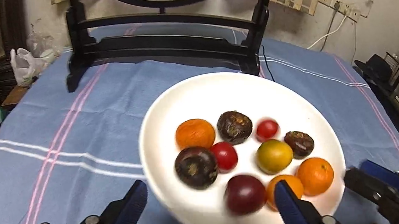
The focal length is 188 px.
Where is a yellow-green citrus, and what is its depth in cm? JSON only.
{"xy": [275, 156], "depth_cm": 18.8}
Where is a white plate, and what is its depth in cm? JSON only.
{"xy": [201, 92], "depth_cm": 27.2}
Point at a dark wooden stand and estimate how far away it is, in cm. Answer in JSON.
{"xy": [164, 46], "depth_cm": 31.1}
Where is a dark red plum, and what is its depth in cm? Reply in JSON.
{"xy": [245, 194], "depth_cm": 15.2}
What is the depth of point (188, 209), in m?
0.159
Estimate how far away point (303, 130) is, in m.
0.259
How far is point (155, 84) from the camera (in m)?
0.295
